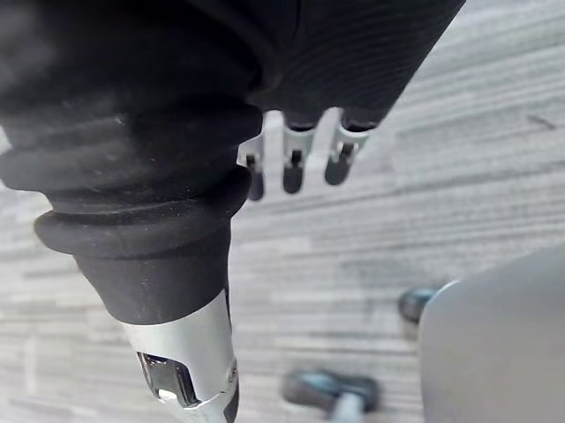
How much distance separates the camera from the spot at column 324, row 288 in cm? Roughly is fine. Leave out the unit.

49

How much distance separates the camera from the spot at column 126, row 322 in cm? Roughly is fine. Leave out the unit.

7

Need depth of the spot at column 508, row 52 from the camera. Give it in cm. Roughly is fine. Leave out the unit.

44

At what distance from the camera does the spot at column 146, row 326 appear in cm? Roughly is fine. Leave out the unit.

7

